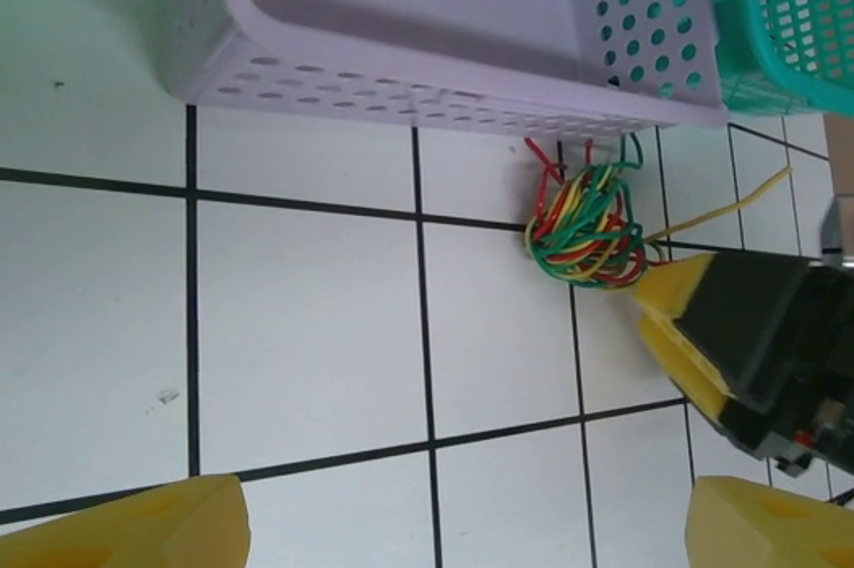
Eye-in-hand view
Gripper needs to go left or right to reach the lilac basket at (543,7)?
Right for the lilac basket at (543,7).
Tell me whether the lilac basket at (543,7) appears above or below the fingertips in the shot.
In the shot, the lilac basket at (543,7) is above the fingertips.
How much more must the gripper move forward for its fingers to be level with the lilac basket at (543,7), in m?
Estimated 0.321 m.
